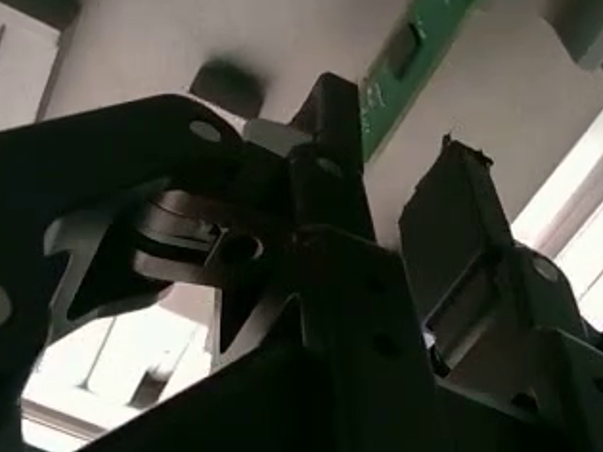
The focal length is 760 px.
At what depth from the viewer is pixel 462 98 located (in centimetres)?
17.9

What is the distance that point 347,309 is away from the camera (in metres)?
0.09

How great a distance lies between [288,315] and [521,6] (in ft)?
0.34

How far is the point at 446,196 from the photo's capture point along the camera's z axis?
0.15m

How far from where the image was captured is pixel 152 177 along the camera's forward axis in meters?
0.10

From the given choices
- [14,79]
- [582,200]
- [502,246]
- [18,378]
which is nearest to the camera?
[18,378]

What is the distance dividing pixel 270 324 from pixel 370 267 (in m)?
0.02

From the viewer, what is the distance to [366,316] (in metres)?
0.09

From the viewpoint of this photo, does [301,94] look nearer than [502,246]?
No

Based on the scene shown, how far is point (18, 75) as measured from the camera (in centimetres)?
17.6

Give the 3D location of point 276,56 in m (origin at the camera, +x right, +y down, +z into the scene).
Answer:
(-0.006, -0.040, 0.177)

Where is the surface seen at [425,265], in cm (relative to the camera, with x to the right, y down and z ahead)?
(2.3, 0.7, 14.2)

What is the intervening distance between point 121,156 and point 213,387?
0.120 feet

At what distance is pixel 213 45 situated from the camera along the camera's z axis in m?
0.18

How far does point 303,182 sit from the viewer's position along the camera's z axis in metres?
0.11

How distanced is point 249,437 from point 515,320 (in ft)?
0.17

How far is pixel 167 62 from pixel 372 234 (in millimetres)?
92

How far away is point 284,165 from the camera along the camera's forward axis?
0.12m

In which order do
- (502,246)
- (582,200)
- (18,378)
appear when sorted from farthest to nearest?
(582,200) > (502,246) > (18,378)

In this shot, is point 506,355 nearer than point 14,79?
Yes

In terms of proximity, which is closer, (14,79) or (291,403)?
(291,403)

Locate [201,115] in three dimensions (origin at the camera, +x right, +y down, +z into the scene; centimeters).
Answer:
(-1.5, -1.7, 11.7)

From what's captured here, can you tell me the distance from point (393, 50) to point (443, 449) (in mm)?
112
